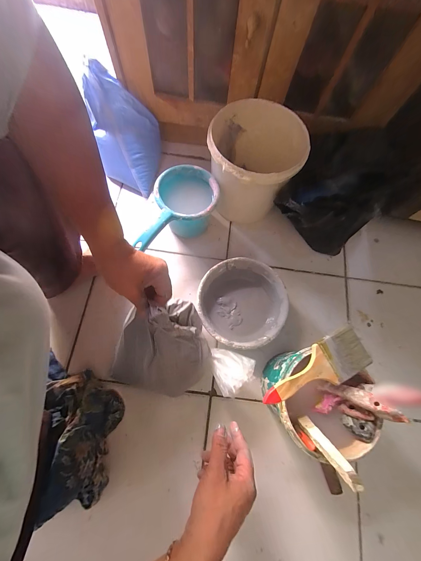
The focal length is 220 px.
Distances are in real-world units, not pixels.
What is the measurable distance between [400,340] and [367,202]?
34.4 centimetres

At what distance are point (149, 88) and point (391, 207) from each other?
0.659 m

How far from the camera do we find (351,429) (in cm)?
34.7

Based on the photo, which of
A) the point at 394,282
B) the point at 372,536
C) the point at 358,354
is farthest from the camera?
the point at 394,282

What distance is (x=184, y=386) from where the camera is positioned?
41.8 centimetres

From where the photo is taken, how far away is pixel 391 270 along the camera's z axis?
22.88 inches

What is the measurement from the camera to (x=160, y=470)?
0.443 metres

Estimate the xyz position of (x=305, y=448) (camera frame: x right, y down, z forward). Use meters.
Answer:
(0.141, 0.250, 0.329)

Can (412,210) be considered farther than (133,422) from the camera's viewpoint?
Yes

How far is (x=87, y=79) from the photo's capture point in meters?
0.491

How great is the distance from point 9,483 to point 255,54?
28.73 inches

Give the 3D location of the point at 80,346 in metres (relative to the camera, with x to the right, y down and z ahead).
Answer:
(-0.289, 0.146, 0.493)

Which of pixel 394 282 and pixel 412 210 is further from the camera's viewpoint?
pixel 394 282

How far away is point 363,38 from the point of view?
411mm

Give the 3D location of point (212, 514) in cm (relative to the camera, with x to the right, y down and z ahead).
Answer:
(0.2, 24.7, 23.3)

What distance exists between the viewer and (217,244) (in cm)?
58.3

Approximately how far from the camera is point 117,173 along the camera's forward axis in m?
0.598

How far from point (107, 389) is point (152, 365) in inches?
5.69

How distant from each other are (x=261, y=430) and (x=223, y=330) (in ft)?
0.716

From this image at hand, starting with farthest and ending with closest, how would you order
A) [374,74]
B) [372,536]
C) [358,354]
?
[374,74] > [372,536] > [358,354]

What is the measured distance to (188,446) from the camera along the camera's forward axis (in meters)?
0.453

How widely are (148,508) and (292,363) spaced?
0.393 metres
